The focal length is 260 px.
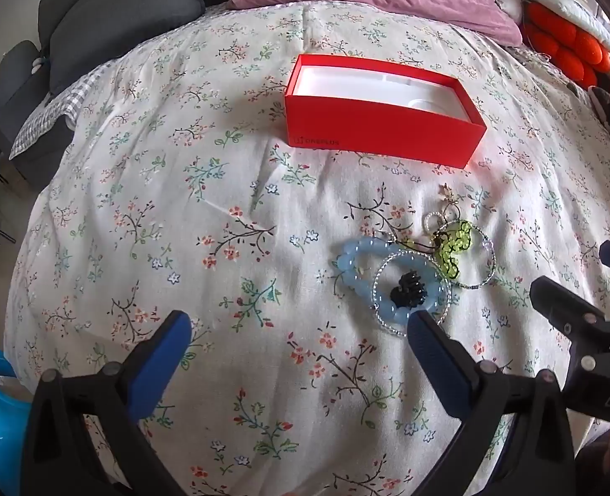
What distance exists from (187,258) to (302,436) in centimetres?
14.7

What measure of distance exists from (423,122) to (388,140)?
0.117ft

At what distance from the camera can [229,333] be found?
0.503 ft

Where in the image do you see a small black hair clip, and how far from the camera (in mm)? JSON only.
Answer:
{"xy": [408, 293], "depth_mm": 161}

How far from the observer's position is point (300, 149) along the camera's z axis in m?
0.224

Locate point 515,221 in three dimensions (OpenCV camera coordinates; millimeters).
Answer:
(195, -22, 178)

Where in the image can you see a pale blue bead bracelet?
(352, 259)

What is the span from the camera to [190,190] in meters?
0.206

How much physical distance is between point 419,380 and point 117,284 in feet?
0.785

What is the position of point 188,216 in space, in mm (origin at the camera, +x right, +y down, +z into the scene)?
(-95, -26, 194)

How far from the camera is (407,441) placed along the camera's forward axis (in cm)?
11.7

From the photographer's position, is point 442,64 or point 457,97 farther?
point 442,64

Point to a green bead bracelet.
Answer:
[454,245]

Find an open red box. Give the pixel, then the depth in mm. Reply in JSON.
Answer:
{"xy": [383, 132], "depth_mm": 192}

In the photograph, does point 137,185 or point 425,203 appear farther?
point 137,185

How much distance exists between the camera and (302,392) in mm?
137

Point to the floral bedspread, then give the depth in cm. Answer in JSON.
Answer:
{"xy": [208, 236], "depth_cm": 18.6}

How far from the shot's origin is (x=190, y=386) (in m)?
0.137

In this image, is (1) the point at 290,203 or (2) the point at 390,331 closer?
(2) the point at 390,331

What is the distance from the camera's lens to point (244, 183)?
204 millimetres

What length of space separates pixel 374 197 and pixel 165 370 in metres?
0.181

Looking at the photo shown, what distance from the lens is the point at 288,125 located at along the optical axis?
0.663 feet
